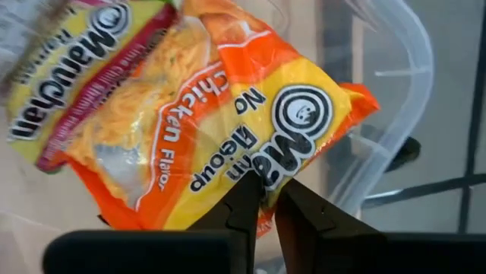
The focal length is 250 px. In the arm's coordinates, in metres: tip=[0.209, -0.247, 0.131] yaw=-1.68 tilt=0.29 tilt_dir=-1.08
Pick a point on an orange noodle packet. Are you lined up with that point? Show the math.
Orange noodle packet: pixel (228, 114)
Where the gripper would land: (219, 128)
Offset right in the image ~ -0.016 m, after correcting for the viewing angle (in raw pixels, the point is right of the landing spot)
Offset up in the image ~ 0.028 m
Image right, in the arm's axes = (cos(yaw), sin(yaw)) = (cos(-1.68), sin(-1.68)) = (-0.109, -0.994)
Image up, in the arm's axes = (-sin(yaw), cos(yaw)) = (0.994, -0.109)
Move = offset right * image right + offset up * image up = -0.016 * (-0.109, -0.994) + 0.028 * (0.994, -0.109) = (0.030, 0.013) m
New position = tip + move = (0.209, -0.247) + (0.030, 0.013) = (0.239, -0.234) m
Length of the move = sqrt(0.030**2 + 0.013**2) = 0.033 m
Lined up (within 0.02 m)? 0.033 >= 0.02, so no
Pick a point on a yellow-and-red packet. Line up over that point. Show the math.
Yellow-and-red packet: pixel (61, 99)
Where the gripper would land: (219, 128)
Offset right in the image ~ -0.101 m
Offset up in the image ~ 0.033 m
Image right, in the arm's axes = (cos(yaw), sin(yaw)) = (cos(-1.68), sin(-1.68)) = (-0.109, -0.994)
Image up, in the arm's axes = (-sin(yaw), cos(yaw)) = (0.994, -0.109)
Move = offset right * image right + offset up * image up = -0.101 * (-0.109, -0.994) + 0.033 * (0.994, -0.109) = (0.044, 0.097) m
New position = tip + move = (0.209, -0.247) + (0.044, 0.097) = (0.253, -0.150) m
Length of the move = sqrt(0.044**2 + 0.097**2) = 0.107 m
Already lined up (within 0.02 m)? 0.107 >= 0.02, so no
